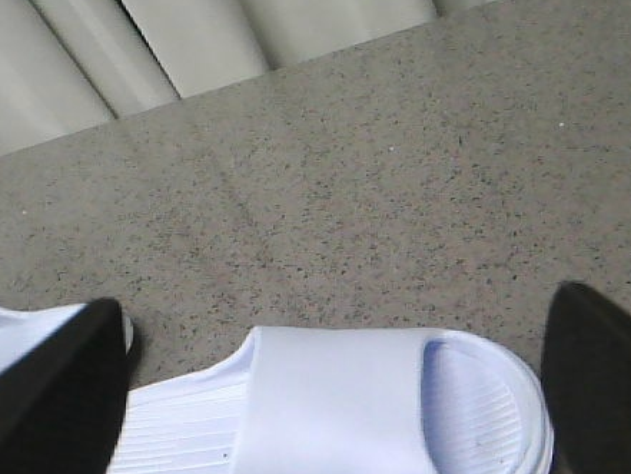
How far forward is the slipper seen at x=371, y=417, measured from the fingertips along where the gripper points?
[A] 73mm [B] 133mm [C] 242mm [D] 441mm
B
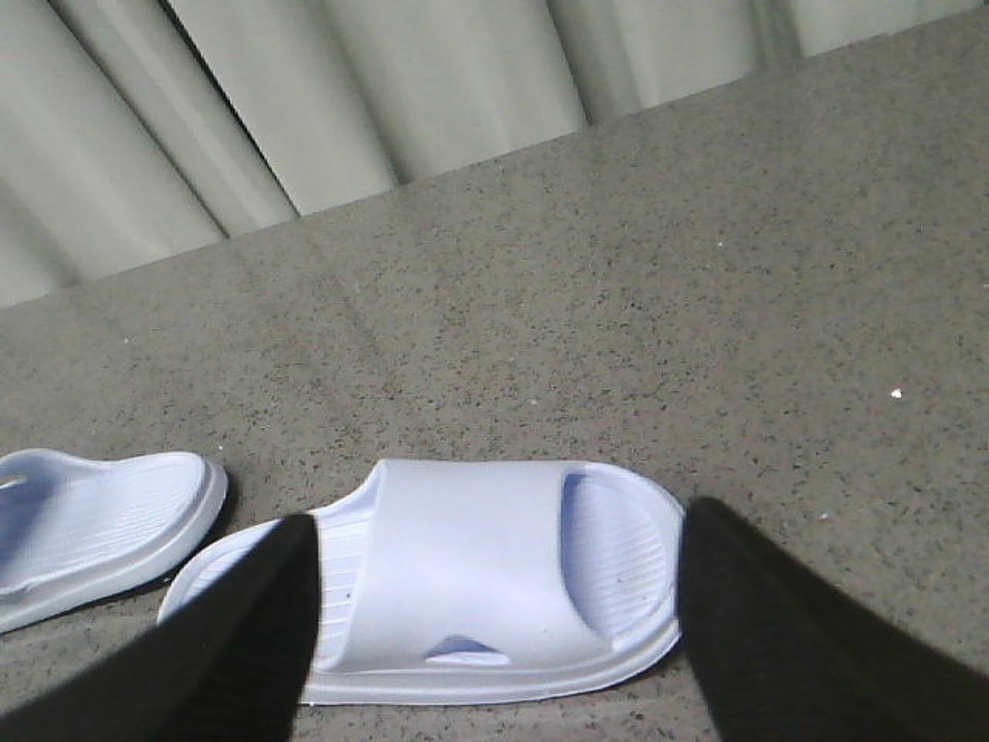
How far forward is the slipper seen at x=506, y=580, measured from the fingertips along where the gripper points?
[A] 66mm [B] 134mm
B
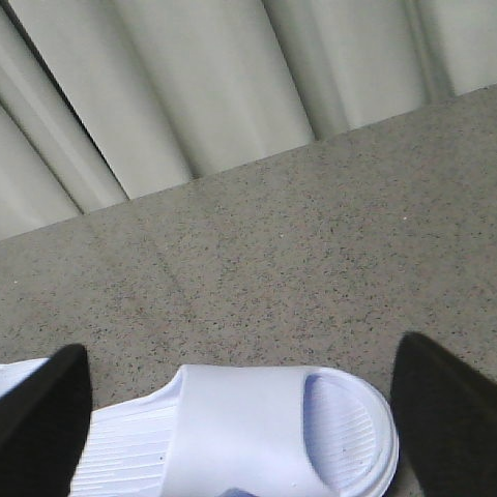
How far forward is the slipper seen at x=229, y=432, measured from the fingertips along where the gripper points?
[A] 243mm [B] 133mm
B
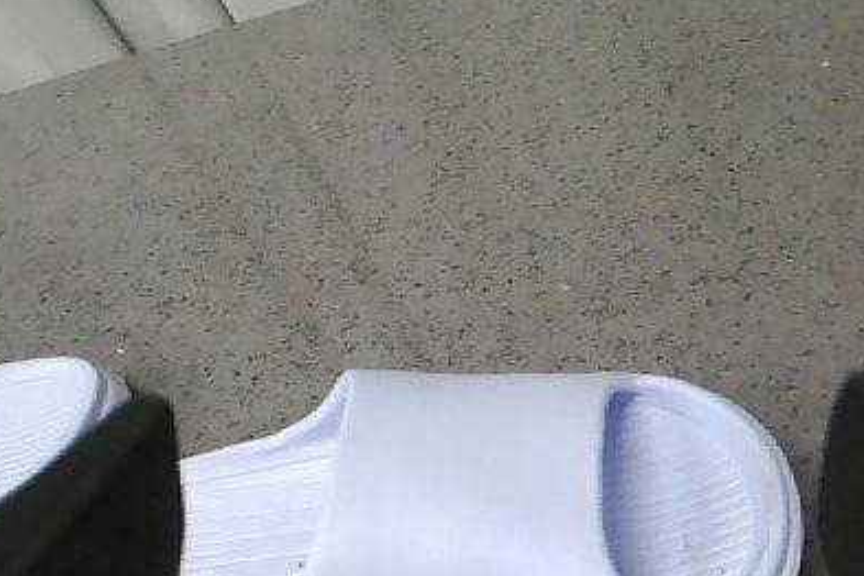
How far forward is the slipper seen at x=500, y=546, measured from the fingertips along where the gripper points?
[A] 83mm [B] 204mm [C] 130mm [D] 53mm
C
